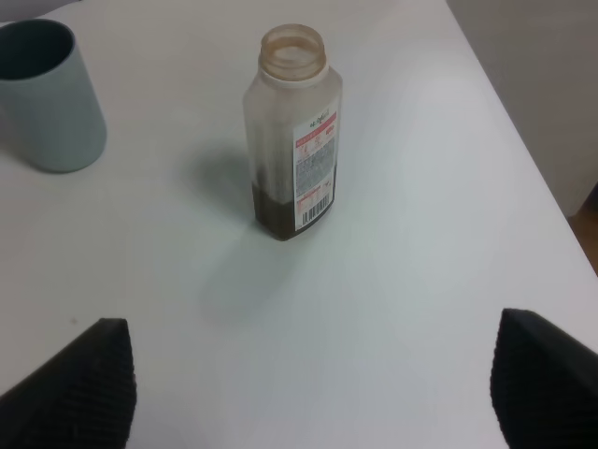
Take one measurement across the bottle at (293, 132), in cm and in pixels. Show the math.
True span ≈ 6.1 cm
Edges: (246, 129), (338, 135)
Span in the image = √((338 − 246)² + (135 − 129)²) = 92 px
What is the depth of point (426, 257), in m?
0.419
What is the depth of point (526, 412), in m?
0.108
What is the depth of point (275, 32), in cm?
32.2
